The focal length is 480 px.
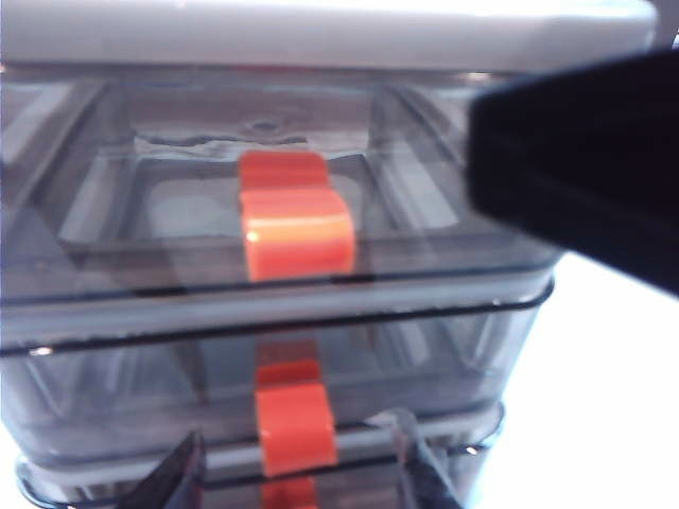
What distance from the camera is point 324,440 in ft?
0.333

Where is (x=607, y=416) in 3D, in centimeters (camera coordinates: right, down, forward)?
(11.2, 7.0, 21.0)

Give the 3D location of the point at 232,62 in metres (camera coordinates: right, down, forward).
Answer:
(-0.018, -0.031, 0.076)

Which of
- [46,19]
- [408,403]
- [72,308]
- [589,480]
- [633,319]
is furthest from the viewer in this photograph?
[633,319]

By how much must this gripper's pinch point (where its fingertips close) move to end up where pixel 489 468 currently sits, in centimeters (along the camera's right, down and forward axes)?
(6.3, 4.4, 9.1)

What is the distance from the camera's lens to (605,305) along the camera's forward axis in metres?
0.271

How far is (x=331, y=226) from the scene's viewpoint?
76mm

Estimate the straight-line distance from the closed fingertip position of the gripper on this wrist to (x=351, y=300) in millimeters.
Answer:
31

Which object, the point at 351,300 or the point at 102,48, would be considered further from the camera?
the point at 351,300

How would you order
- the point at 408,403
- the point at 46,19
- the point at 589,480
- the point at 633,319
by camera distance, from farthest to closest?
the point at 633,319 → the point at 589,480 → the point at 408,403 → the point at 46,19

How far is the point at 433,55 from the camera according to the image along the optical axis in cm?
7.8

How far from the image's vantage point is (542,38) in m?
0.078

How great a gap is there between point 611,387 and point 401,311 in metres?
0.163

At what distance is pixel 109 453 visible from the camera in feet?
0.391

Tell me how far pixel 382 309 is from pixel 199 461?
1.85 inches

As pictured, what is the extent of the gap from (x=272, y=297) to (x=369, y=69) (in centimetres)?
4.8

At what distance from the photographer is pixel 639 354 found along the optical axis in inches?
9.52

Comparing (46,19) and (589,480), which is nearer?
(46,19)

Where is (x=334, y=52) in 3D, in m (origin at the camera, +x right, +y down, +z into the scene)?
(-0.002, -0.032, 0.077)

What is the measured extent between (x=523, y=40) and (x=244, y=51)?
44 millimetres

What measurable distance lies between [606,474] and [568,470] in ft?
0.048

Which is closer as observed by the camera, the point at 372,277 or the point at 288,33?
the point at 288,33

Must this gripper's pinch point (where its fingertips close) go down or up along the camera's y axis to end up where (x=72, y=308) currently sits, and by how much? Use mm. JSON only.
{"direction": "up", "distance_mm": 28}

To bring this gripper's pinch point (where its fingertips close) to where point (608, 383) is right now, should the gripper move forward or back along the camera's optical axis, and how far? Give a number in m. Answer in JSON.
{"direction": "forward", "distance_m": 0.130}

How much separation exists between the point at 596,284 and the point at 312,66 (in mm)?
263

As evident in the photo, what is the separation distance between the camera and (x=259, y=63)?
0.077m

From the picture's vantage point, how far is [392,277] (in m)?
0.107
